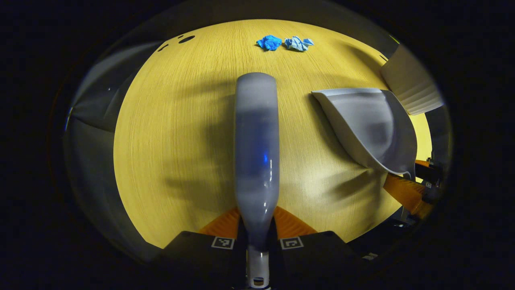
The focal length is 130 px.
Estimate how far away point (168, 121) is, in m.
0.15
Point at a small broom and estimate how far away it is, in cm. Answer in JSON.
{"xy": [256, 145], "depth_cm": 10.9}
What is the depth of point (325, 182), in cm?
15.0
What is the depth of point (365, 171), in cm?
15.3
